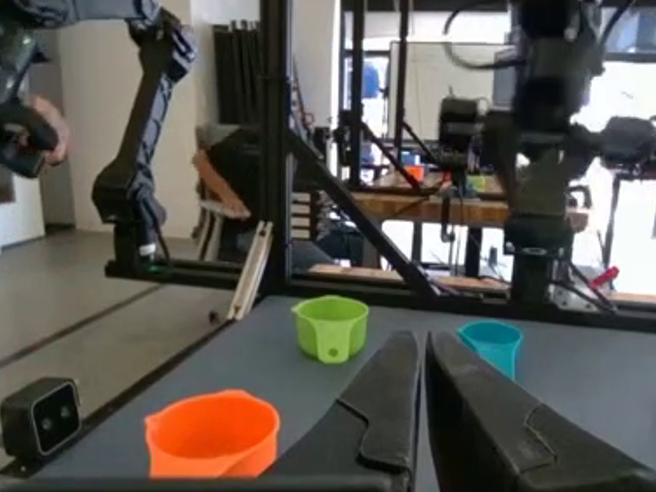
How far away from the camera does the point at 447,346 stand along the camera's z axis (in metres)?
0.10

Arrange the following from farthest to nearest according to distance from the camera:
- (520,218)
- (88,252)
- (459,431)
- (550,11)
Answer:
(88,252) > (520,218) > (550,11) > (459,431)

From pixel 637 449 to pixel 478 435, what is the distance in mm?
489

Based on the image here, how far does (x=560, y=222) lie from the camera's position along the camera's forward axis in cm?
68.1

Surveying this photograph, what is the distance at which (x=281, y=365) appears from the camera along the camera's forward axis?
0.66 meters

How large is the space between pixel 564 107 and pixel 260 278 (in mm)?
537

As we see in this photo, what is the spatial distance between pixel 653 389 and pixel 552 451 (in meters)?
0.61

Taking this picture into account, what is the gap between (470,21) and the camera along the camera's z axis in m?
4.07

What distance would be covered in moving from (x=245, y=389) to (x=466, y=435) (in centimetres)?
55.3

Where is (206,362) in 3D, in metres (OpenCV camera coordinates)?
(-0.138, 0.135, 0.669)

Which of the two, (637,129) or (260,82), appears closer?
(637,129)

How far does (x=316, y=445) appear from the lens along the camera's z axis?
0.216 ft

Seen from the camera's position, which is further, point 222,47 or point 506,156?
point 222,47

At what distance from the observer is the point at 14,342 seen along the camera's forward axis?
280.5 centimetres

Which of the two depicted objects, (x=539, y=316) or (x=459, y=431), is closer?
(x=459, y=431)

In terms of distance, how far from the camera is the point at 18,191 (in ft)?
14.38

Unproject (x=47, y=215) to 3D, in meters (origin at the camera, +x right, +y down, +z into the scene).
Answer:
(-2.182, -0.232, 4.678)

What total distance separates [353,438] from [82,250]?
4.76 m

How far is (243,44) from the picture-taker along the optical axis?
4403 millimetres

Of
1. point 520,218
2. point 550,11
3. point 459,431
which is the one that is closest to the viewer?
point 459,431

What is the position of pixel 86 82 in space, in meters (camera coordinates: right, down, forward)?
(-1.767, -1.197, 4.412)

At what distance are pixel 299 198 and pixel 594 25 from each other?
542mm

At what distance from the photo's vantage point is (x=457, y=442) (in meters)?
0.08
